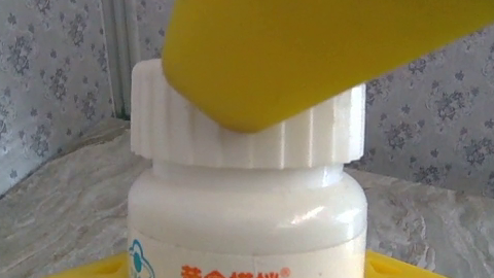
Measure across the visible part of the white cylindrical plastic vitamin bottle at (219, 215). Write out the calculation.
True span ≈ 4.0 cm
Edge pixels: (128, 213), (366, 219)
Span in pixels = √((366 − 128)² + (219 − 213)²) = 238 px
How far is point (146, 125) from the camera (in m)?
0.06
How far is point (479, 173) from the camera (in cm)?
62.0
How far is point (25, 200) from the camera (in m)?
0.52
